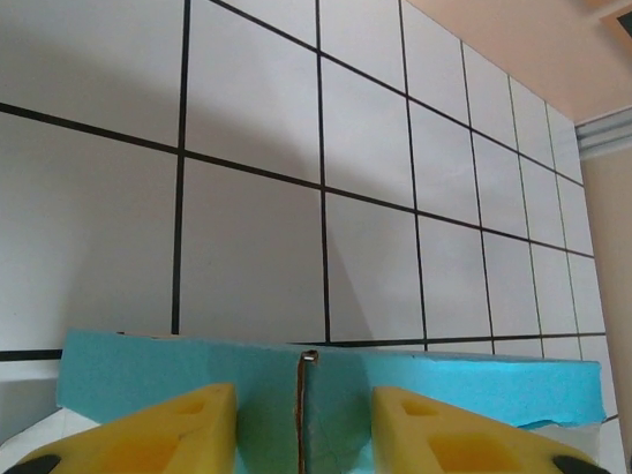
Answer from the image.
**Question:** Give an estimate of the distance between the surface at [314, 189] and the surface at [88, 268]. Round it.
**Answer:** 0.15 meters.

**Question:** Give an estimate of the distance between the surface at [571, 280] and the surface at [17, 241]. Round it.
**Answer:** 0.57 meters.

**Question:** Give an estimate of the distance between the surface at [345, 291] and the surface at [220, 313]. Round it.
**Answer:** 0.09 meters.

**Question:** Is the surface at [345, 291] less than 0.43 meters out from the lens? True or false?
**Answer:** True.

